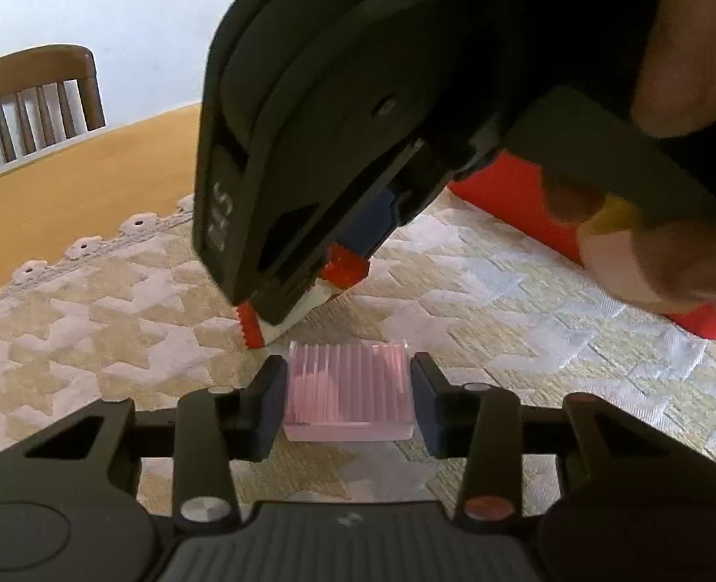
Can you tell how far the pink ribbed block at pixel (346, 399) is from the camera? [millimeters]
Around 141 millimeters.
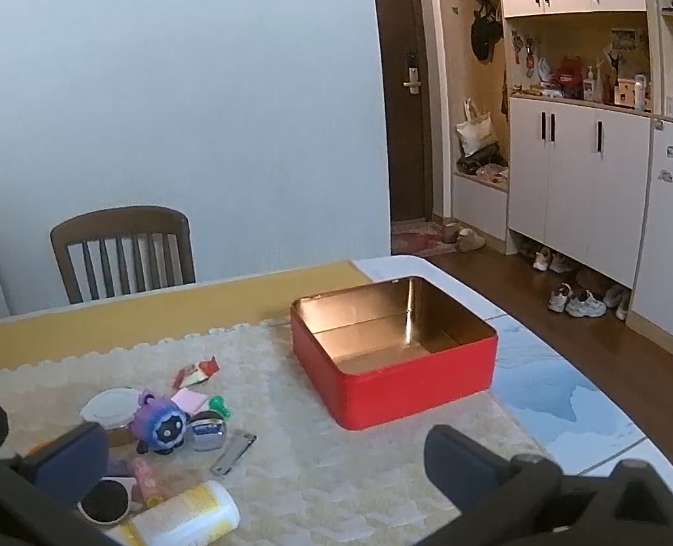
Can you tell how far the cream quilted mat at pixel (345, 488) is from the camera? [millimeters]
Around 377 millimeters.
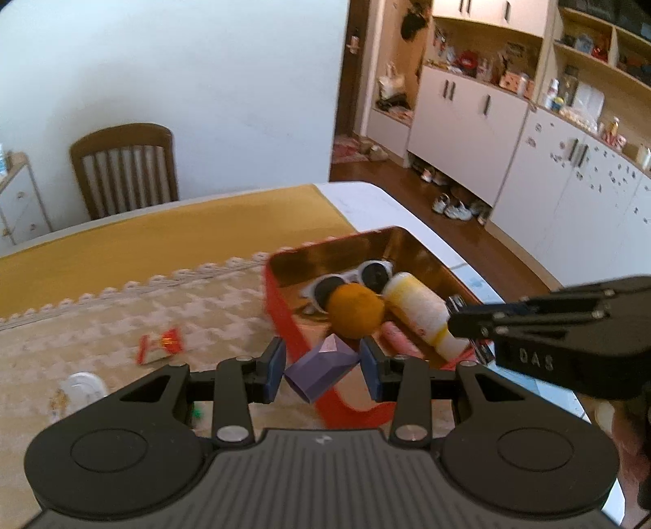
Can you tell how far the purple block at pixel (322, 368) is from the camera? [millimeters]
Around 124 millimeters.
